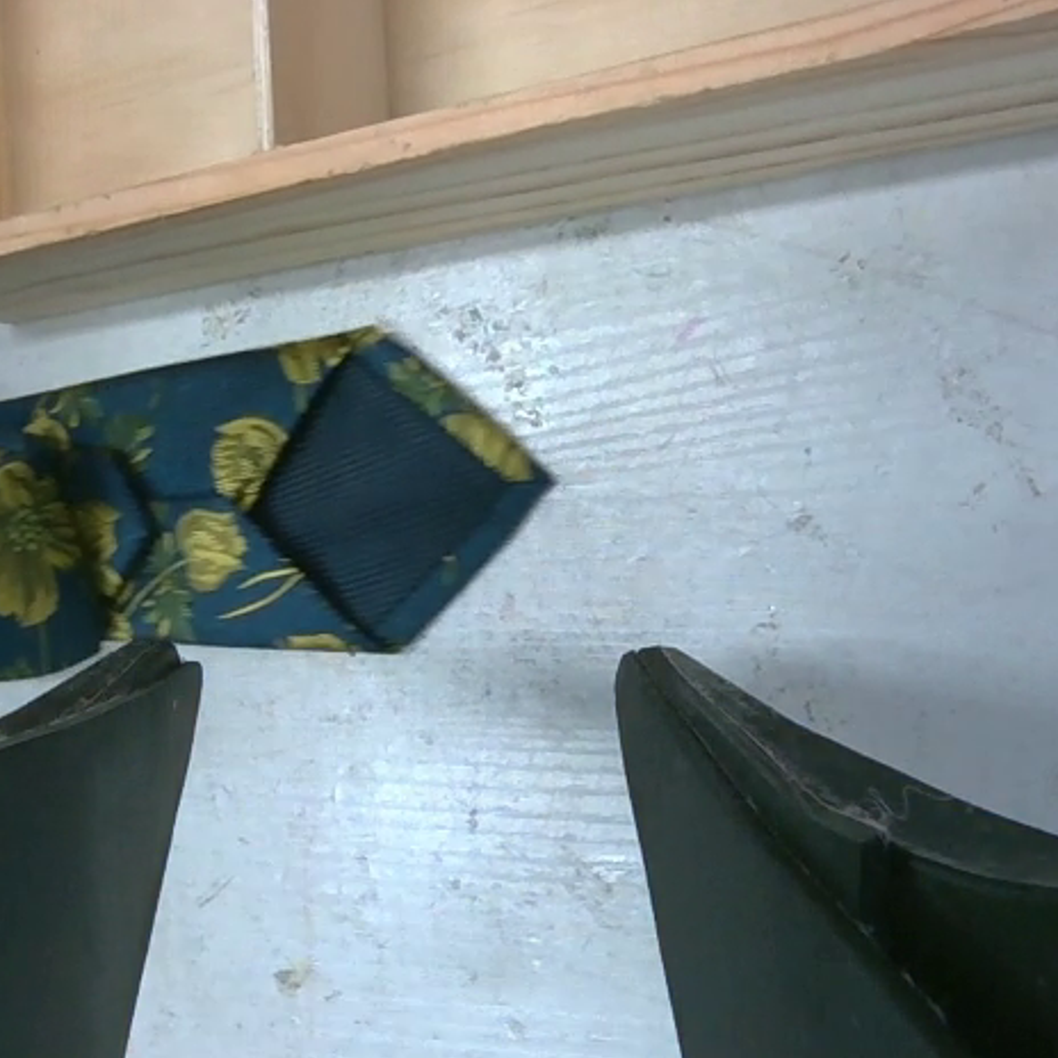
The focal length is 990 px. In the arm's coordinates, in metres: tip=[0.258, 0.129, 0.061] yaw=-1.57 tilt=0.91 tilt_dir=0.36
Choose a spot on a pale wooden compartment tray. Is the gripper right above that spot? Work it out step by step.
Pale wooden compartment tray: at (110, 144)
Where the gripper would land: (526, 615)
Gap right in the picture ≈ -0.103 m
Gap up in the picture ≈ 0.109 m
Picture right, in the arm's axes = (cos(yaw), sin(yaw)) = (cos(-1.57), sin(-1.57)) = (0.001, -1.000)
Picture up, in the arm's axes = (-sin(yaw), cos(yaw)) = (1.000, 0.001)
Move = gap right · picture right + gap up · picture up = -0.103 · (0.001, -1.000) + 0.109 · (1.000, 0.001) = (0.109, 0.103) m
Target = tip + move = (0.258, 0.129) + (0.109, 0.103) = (0.367, 0.232) m
Length of the move = √(0.109² + 0.103²) = 0.150 m
Lined up (within 0.02 m)? 0.150 ≥ 0.02, so no
